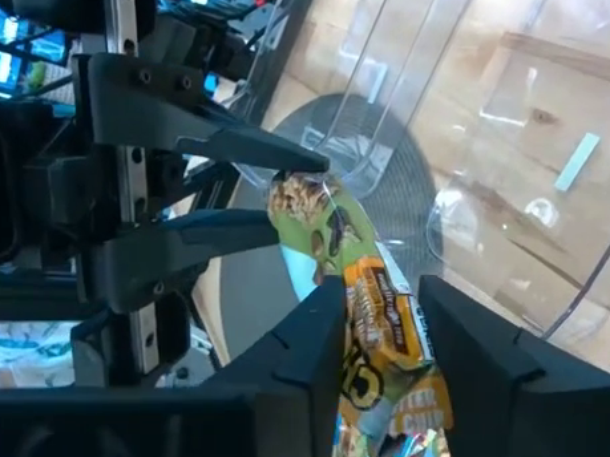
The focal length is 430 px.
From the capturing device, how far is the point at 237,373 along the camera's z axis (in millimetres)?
63

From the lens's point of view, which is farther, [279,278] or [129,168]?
[279,278]

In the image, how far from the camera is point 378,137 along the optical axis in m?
0.41

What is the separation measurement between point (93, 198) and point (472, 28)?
31.5 cm

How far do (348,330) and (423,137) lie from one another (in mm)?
305

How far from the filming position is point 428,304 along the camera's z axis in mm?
90

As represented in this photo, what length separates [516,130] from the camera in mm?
298

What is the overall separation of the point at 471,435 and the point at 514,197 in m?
0.26

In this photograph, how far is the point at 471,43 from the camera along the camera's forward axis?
33.9cm

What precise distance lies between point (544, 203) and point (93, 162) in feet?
0.86

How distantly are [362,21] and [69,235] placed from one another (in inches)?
15.60

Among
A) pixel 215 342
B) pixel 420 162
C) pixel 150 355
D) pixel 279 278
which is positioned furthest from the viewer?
pixel 215 342

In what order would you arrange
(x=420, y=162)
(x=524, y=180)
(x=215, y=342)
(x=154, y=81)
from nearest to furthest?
(x=154, y=81), (x=524, y=180), (x=420, y=162), (x=215, y=342)

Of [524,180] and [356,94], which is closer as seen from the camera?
[524,180]

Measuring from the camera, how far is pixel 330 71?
489 mm

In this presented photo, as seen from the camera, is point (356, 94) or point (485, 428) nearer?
point (485, 428)

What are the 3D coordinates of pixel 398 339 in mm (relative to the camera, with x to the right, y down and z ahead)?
(20, 23, 89)

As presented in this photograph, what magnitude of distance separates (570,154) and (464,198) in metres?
0.08

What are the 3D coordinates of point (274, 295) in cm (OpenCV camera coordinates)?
(-3.4, 7.8, 51.6)

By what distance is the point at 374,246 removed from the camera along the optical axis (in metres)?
0.12

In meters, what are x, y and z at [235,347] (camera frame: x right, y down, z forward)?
(-0.087, 0.154, 0.574)

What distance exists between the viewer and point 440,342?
8.4cm

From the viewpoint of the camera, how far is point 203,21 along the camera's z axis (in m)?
0.50
